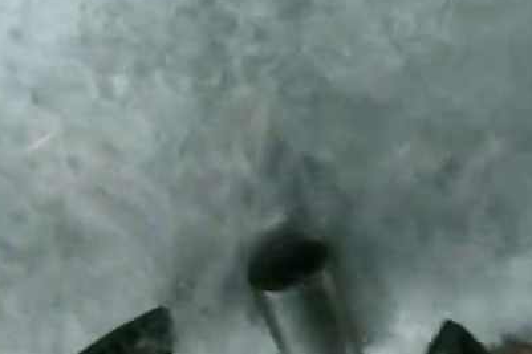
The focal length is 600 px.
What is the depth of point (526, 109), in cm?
12.9
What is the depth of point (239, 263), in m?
0.134
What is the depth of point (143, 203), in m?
0.126
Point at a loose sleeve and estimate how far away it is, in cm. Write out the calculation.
Pixel: (303, 322)
Opposite edges: (270, 332), (350, 305)
Apparent size = √((350 − 270)² + (332 − 305)²) = 84 px
Real size ≈ 2.0 cm
Distance = focal length × real size / apparent size = 600 × 2.0 / 84 = 14.3 cm
